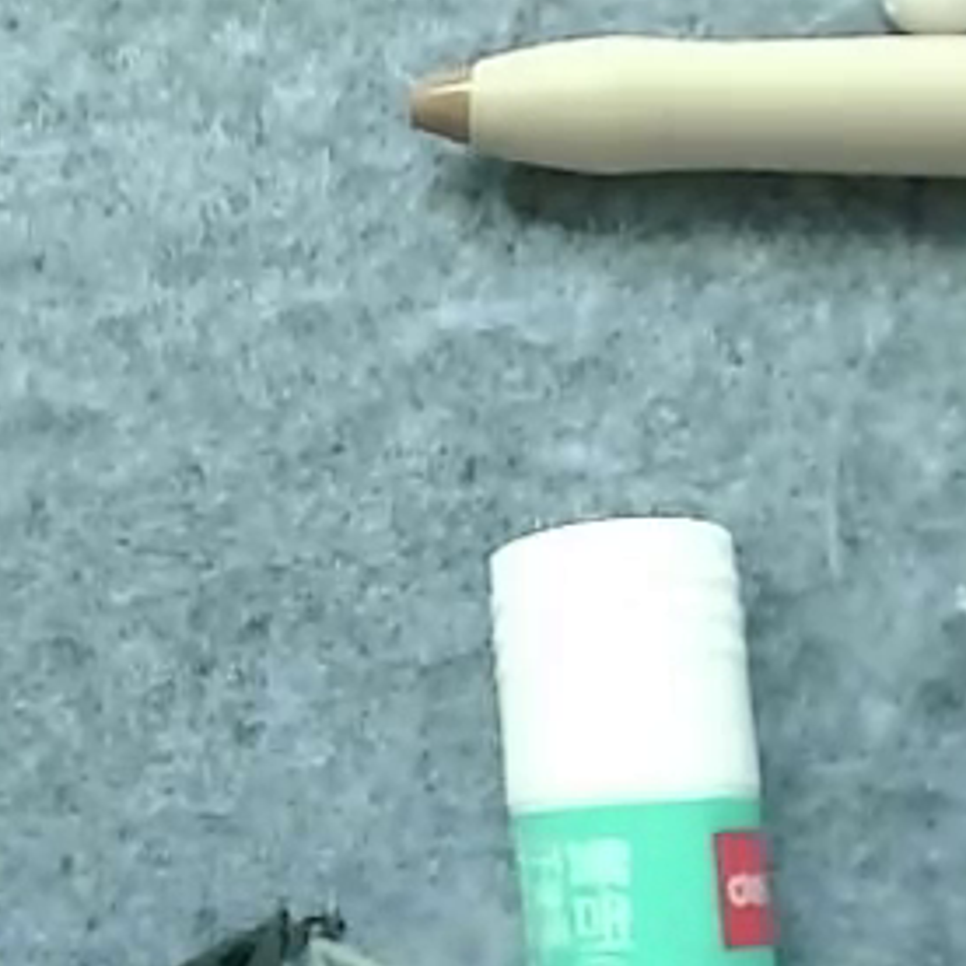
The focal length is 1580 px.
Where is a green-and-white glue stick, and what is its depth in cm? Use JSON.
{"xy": [642, 901], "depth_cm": 11.6}
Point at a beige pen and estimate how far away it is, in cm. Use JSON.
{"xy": [866, 99], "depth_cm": 13.0}
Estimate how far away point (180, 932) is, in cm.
14.0
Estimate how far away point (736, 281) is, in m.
0.139
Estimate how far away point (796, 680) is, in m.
0.133
